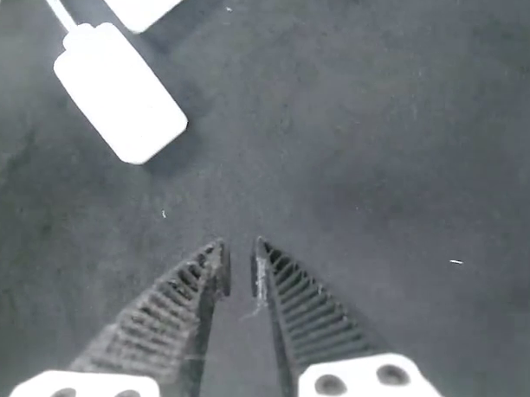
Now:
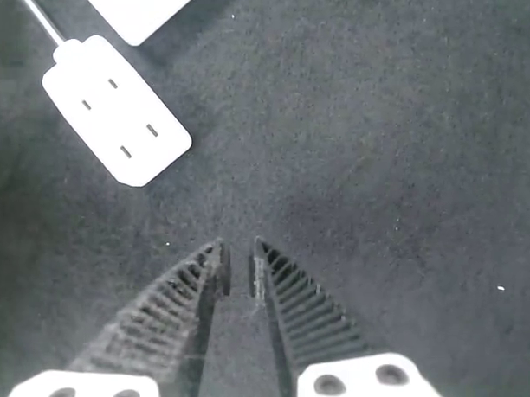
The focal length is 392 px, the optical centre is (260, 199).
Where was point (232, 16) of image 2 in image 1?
[229, 9]
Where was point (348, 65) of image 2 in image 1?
[332, 58]
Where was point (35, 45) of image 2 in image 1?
[46, 30]
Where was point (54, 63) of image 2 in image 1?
[64, 50]
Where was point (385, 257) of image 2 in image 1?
[360, 233]
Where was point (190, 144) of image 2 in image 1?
[186, 126]
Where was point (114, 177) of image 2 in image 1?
[117, 155]
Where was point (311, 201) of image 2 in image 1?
[295, 181]
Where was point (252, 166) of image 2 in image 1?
[243, 148]
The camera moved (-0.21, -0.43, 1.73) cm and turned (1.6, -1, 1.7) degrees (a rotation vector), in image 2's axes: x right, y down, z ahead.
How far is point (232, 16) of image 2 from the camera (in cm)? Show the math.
Match in image 1: (229, 9)
Lens distortion: small
Without the rotation = (229, 9) rotated by (-1.6, 1, -1.7) degrees = (231, 23)
Disparity in y = 23 - 16 = 7 px, too small to triangulate
Depth by eye ~ 15.4 cm
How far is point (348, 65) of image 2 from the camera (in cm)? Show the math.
Match in image 1: (332, 58)
Lens distortion: small
Without the rotation = (332, 58) rotated by (-1.6, 1, -1.7) degrees = (334, 68)
Disparity in x = 334 - 348 = -14 px
Pixels from centre = 334 - 260 = 74 px
Depth = (focal length * move right - pixels from centre * move ahead) / disparity = (392 * (-0.21) - 74 * 1.73) / (-14) = (-82.32 - 128.02) / (-14) = -210.34 / (-14) = 15.0 cm
